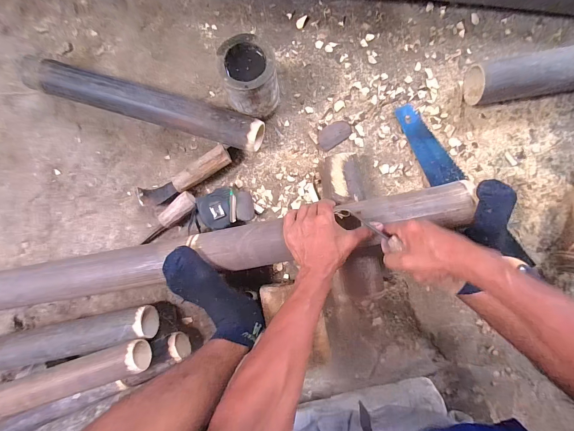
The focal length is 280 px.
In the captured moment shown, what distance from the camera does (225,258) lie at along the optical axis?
49.4cm

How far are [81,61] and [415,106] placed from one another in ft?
2.421

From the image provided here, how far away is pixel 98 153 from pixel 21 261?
0.295 metres

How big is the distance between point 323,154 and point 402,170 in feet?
0.543

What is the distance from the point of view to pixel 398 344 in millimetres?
585

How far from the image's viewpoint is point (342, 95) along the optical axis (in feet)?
1.926

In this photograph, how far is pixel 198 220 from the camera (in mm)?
583

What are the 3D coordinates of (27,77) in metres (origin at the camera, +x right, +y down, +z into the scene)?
(-0.513, -0.273, 0.556)

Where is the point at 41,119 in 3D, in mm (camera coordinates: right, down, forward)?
(-543, -213, 622)

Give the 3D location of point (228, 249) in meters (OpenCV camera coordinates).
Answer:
(-0.103, 0.060, 0.496)

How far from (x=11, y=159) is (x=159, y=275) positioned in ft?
1.474

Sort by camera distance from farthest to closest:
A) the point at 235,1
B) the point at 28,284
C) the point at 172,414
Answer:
the point at 235,1 > the point at 28,284 > the point at 172,414

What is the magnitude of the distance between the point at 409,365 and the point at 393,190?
0.358 metres

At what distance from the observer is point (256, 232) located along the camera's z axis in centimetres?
49.8

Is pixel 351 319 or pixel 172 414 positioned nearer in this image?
pixel 172 414

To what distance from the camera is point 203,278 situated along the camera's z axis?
485 millimetres

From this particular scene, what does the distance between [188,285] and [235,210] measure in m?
0.169

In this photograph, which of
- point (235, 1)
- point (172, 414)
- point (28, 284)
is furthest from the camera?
point (235, 1)

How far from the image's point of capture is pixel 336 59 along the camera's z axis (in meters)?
0.587

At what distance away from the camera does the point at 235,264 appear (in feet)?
1.618

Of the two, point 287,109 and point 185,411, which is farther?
point 287,109

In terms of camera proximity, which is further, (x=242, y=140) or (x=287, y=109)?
(x=287, y=109)

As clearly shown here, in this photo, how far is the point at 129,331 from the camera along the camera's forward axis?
546 millimetres
